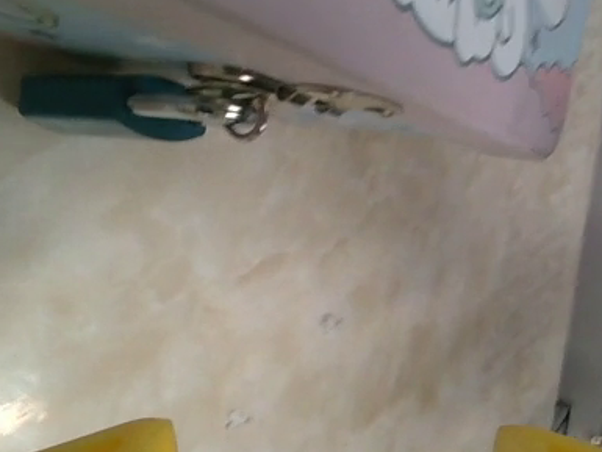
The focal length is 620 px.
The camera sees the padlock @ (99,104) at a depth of 11 centimeters.
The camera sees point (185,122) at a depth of 11 centimeters.
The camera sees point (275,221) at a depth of 19 centimeters.
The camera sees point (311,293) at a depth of 21 centimeters.
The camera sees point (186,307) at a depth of 16 centimeters.
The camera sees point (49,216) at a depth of 13 centimeters.
